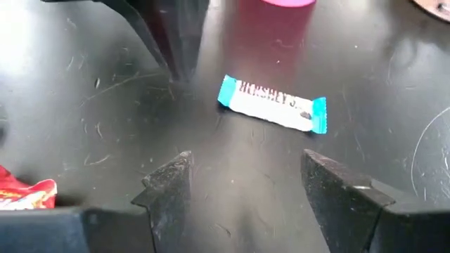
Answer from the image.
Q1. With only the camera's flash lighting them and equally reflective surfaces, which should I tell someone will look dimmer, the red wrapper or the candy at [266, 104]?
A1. the candy

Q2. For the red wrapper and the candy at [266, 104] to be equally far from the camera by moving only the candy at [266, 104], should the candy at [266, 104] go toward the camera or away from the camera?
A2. toward the camera

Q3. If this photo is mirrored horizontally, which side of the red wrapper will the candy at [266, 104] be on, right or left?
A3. left

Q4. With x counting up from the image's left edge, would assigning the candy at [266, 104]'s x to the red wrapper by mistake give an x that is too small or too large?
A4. too large

